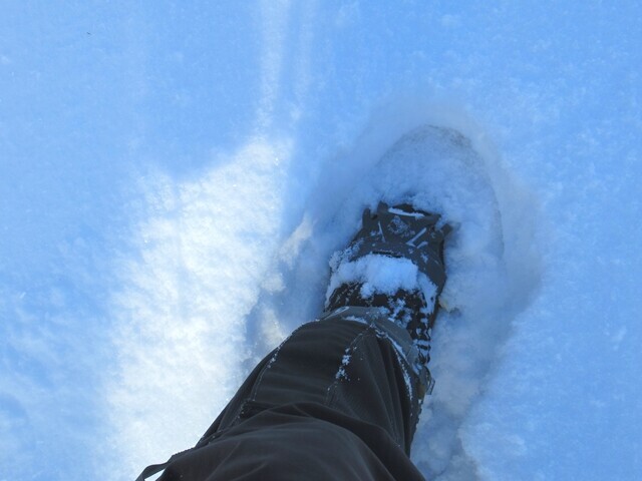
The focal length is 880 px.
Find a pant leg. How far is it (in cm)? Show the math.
Location: (335, 379)
Edge pixels: (249, 377), (417, 381)
Size in pixels = √((417 - 249)² + (381 - 377)²) = 168 px
Real size ≈ 15.5 cm
Distance = focal length × real size / size in pixels = 880 × 15.5 / 168 = 81.2 cm
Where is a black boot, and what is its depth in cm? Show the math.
Location: (401, 245)
Edge pixels: (395, 206), (423, 363)
Size in pixels = √((423 - 395)² + (363 - 206)²) = 159 px
Real size ≈ 18.7 cm
Distance = focal length × real size / size in pixels = 880 × 18.7 / 159 = 103.5 cm
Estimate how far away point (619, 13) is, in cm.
93.7
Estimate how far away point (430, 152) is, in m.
1.047
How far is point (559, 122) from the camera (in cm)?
92.7
